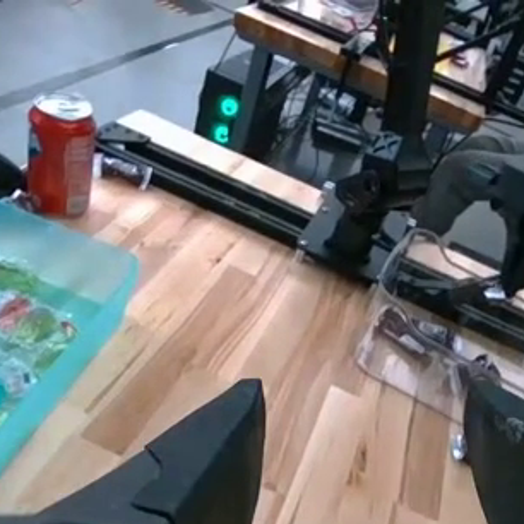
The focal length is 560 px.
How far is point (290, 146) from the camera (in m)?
2.675
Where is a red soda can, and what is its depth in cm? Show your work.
Pixel: (60, 117)
Edges: (30, 153), (91, 156)
Size in pixels = √((91 - 30)² + (156 - 153)²) = 61 px
True size ≈ 6.1 cm
Distance = focal length · true size / size in pixels = 560 · 6.1 / 61 = 56.0 cm
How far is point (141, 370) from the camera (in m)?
0.507
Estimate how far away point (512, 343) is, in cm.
72.4
